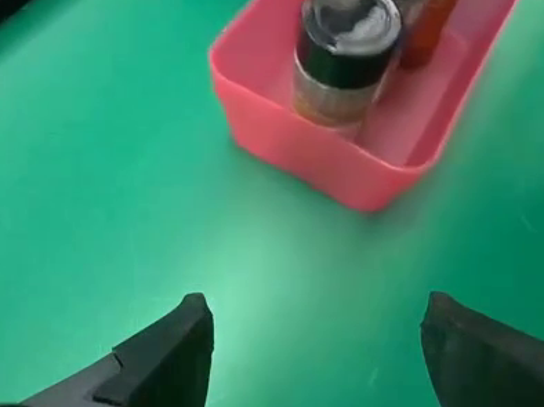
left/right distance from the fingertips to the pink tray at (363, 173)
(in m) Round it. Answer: right 0.03 metres
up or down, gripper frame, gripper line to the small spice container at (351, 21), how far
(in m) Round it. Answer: up 0.08 metres
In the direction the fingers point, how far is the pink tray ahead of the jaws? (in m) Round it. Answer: around 0.13 metres
